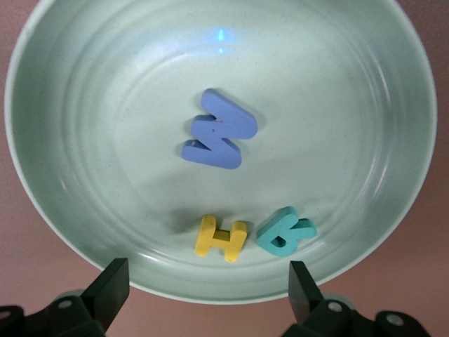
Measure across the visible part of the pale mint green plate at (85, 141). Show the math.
Physical size: about 19.4 cm
Opposite edges: (10, 152), (432, 152)
Apparent size = 432 - 10 = 422 px
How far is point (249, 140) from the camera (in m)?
0.148
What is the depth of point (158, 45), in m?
0.123
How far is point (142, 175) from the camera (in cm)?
16.1
